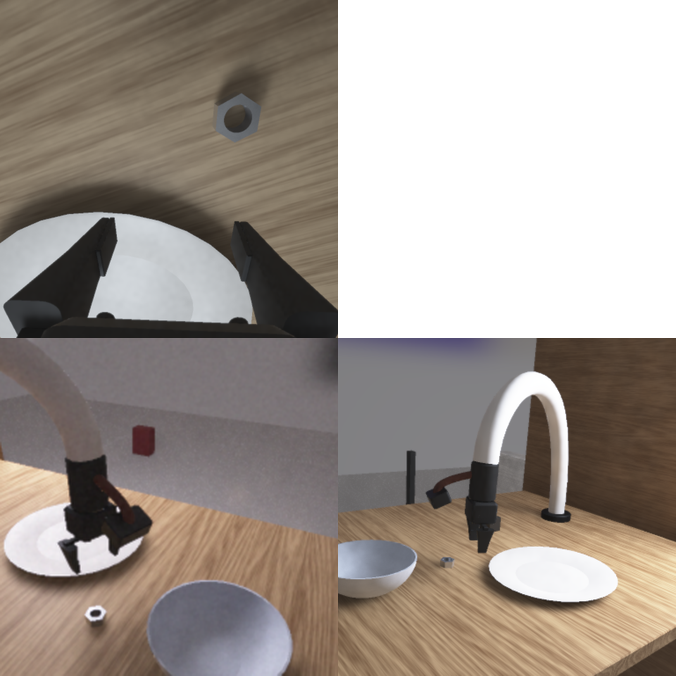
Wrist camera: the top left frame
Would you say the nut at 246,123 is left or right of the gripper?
Right.
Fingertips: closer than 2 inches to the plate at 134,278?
Nope.
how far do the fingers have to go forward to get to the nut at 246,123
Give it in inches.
1.9 inches.
